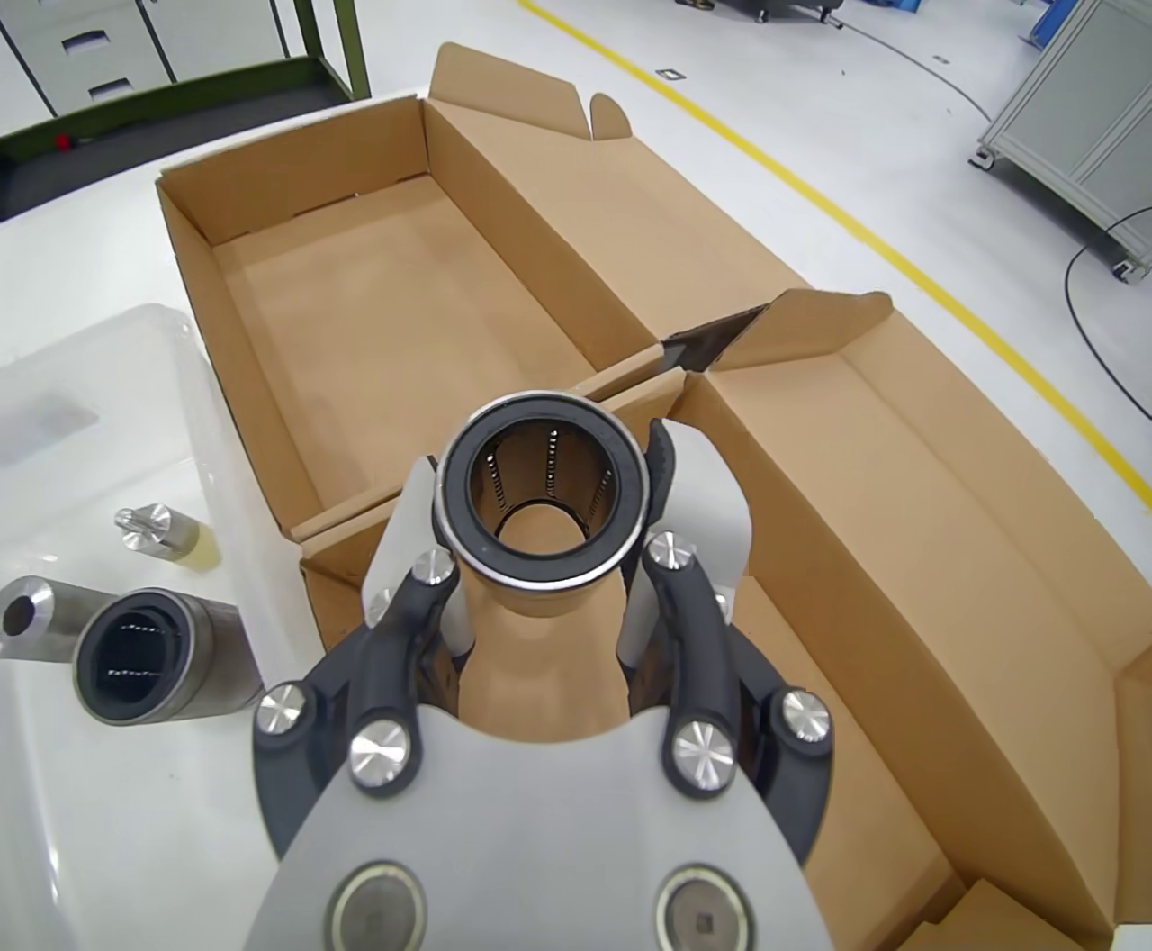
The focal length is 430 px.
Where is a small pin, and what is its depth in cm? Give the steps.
Pixel: (158, 531)
Edges: (149, 554), (163, 504)
Apparent span = √((163 - 149)² + (554 - 504)²) = 52 px
Actual span ≈ 2.6 cm
Distance from the camera = focal length × actual span / apparent span = 430 × 2.6 / 52 = 21.5 cm
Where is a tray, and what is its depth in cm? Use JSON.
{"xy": [89, 377], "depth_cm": 20.0}
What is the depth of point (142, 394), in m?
0.224
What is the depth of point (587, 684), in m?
0.225
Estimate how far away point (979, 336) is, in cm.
126.7
